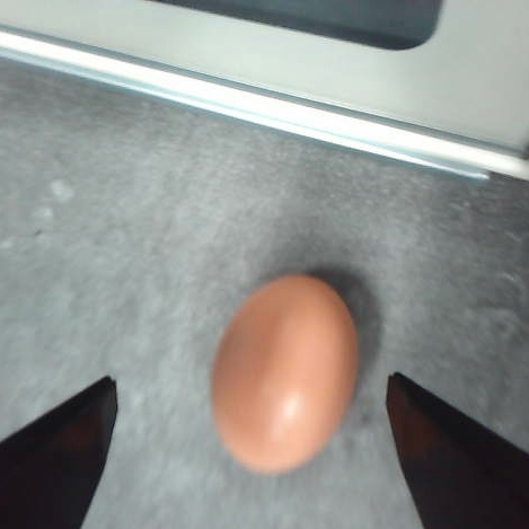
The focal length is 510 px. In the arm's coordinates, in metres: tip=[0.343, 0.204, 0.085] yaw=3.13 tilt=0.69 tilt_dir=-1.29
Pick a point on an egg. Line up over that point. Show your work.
Egg: at (285, 371)
Spot straight below the gripper: (273, 395)
Gap right in the image ≈ 0.004 m
Gap up in the image ≈ 0.006 m
Image right, in the arm's axes = (cos(yaw), sin(yaw)) = (cos(3.13), sin(3.13)) = (-1.000, 0.012)
Image up, in the arm's axes = (-sin(yaw), cos(yaw)) = (-0.012, -1.000)
Move = gap right × image right + gap up × image up = 0.004 × (-1.000, 0.012) + 0.006 × (-0.012, -1.000) = (-0.004, -0.006) m
New position = tip + move = (0.343, 0.204) + (-0.004, -0.006) = (0.339, 0.198) m
Length of the move = √((-0.004)² + (-0.006)²) = 0.007 m
Already lined up (within 0.02 m)? 0.007 < 0.02, so yes
